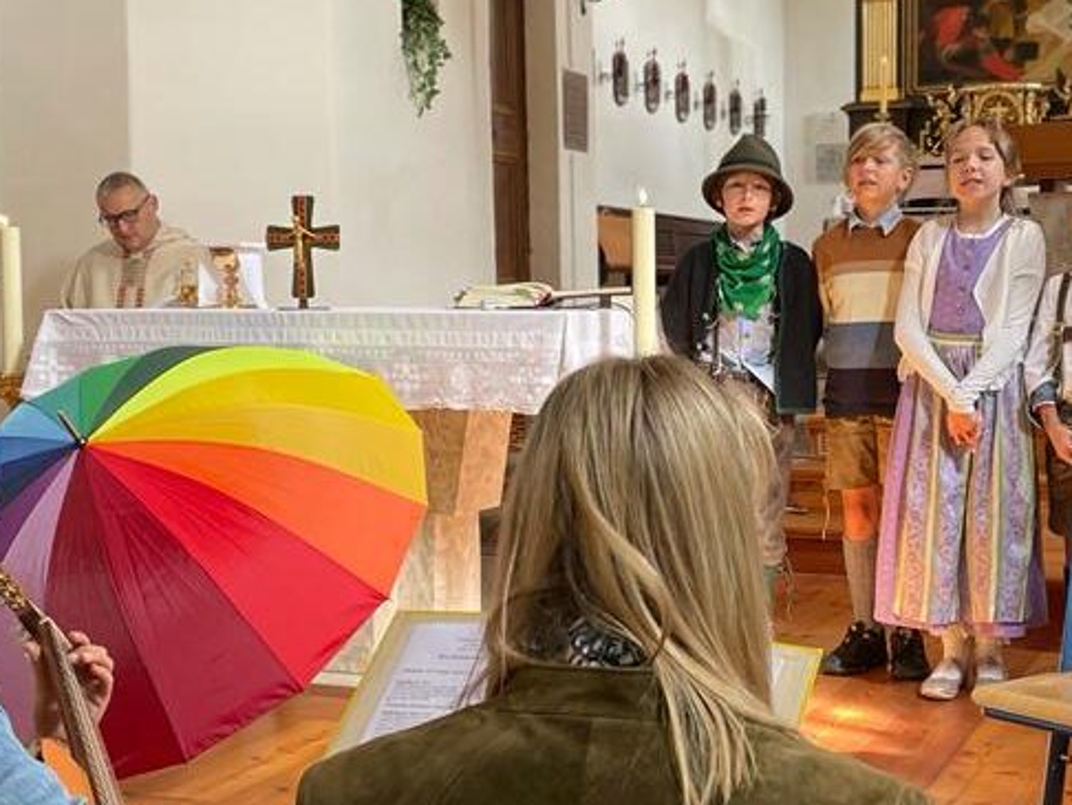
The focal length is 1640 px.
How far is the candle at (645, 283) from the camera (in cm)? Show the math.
Edges: (640, 191), (647, 355)
Actual size ≈ 32.9 cm
Size in the image = √((647 - 640)² + (355 - 191)²) = 164 px
Distance from the camera = focal length · actual size / size in the image = 1640 · 32.9 / 164 = 329.0 cm
